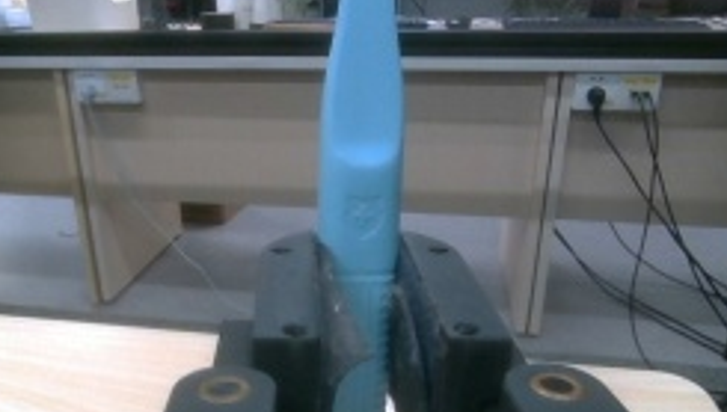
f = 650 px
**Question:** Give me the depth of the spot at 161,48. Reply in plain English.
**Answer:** In this image, the depth of the spot at 161,48 is roughly 43.6 in.

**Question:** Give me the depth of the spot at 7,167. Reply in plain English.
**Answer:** In this image, the depth of the spot at 7,167 is roughly 60.0 in.

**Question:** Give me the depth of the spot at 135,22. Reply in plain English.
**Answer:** In this image, the depth of the spot at 135,22 is roughly 58.2 in.

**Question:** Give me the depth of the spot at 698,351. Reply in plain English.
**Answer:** In this image, the depth of the spot at 698,351 is roughly 59.1 in.

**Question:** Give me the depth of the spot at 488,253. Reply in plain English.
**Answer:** In this image, the depth of the spot at 488,253 is roughly 69.1 in.

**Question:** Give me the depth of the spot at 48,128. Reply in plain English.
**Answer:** In this image, the depth of the spot at 48,128 is roughly 58.3 in.

